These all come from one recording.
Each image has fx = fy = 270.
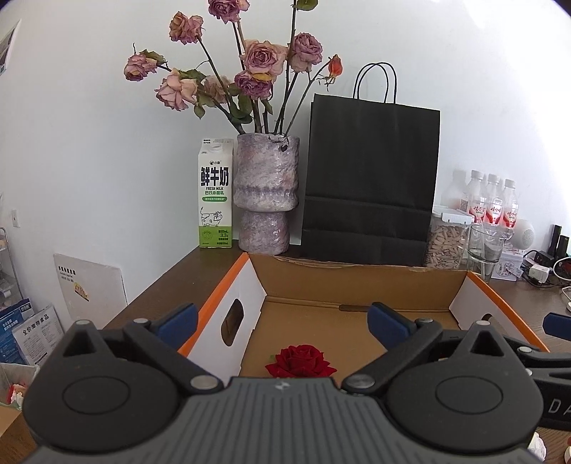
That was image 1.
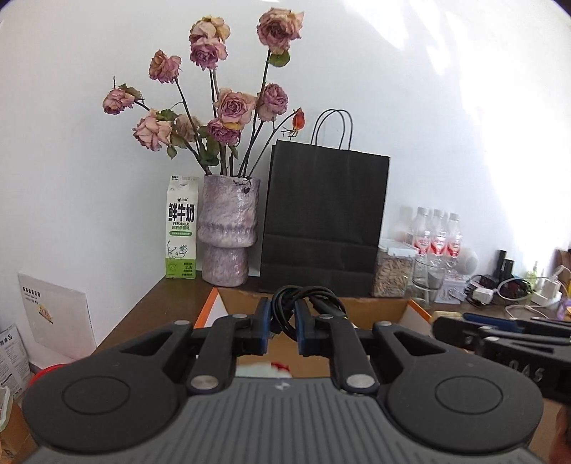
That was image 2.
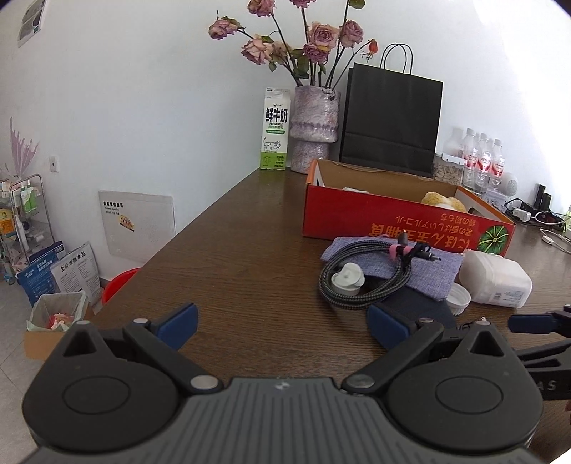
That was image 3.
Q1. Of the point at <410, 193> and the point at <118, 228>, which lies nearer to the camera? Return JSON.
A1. {"value": "point at <410, 193>"}

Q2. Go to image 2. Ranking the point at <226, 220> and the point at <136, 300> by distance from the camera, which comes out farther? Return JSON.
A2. {"value": "point at <136, 300>"}

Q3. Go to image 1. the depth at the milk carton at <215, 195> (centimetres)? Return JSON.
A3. {"value_cm": 53.5}

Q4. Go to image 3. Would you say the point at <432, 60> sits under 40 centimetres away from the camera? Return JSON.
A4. {"value": false}

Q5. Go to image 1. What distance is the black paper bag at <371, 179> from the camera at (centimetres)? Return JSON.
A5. {"value_cm": 47.3}

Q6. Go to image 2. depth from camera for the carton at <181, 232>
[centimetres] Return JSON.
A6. {"value_cm": 56.3}

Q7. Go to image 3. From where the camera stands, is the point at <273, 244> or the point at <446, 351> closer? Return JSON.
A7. {"value": "point at <446, 351>"}

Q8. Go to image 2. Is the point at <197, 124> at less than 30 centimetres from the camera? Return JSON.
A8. {"value": false}

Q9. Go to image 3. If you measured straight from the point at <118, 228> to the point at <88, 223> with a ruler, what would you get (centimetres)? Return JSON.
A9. {"value_cm": 23.7}

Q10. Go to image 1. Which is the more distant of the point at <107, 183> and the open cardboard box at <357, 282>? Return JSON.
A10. {"value": "point at <107, 183>"}

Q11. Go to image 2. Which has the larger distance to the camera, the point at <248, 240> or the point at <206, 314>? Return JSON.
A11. {"value": "point at <248, 240>"}

